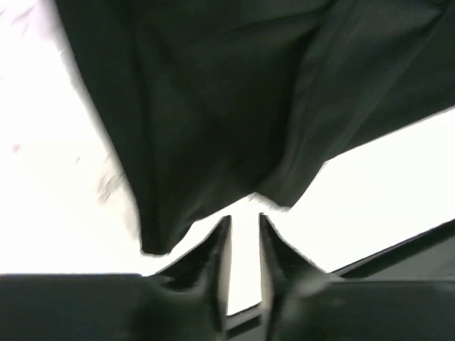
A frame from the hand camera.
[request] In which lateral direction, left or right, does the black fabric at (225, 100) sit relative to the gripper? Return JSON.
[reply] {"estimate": "left"}
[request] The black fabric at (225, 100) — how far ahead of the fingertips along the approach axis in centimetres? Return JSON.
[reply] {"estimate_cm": 7}
